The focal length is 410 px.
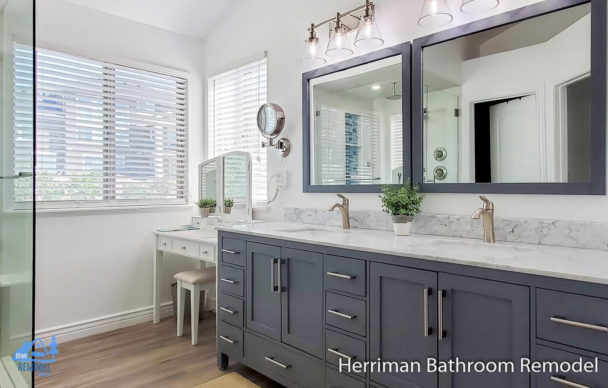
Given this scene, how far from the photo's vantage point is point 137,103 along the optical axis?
3465mm

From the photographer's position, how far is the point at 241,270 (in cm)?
240

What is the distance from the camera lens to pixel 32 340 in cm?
156

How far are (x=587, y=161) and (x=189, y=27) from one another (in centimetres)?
326

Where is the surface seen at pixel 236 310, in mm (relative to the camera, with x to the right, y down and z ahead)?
(-401, 694, 2445)

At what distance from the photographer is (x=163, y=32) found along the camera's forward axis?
3.60m

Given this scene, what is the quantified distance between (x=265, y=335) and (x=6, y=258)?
52.8 inches

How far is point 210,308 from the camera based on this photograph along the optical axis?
3.74m

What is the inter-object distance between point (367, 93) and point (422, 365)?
1563mm

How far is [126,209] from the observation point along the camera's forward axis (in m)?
3.37

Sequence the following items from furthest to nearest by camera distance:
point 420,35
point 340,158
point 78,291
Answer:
point 78,291, point 340,158, point 420,35

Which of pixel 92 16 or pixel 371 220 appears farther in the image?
pixel 92 16

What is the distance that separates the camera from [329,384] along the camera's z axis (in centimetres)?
189

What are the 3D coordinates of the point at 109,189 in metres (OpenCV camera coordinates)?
(-1.56, -0.04, 3.29)

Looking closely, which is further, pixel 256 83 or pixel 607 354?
pixel 256 83

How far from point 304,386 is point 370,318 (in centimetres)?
59

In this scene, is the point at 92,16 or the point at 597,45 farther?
the point at 92,16

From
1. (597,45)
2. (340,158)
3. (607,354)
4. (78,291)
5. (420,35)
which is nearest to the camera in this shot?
(607,354)

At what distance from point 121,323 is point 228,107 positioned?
201cm

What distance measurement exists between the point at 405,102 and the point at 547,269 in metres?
1.26

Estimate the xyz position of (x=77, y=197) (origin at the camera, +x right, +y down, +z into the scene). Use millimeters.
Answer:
(-1731, 28, 3129)

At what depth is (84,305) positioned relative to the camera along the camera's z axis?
3164mm

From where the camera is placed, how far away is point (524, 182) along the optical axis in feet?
5.95
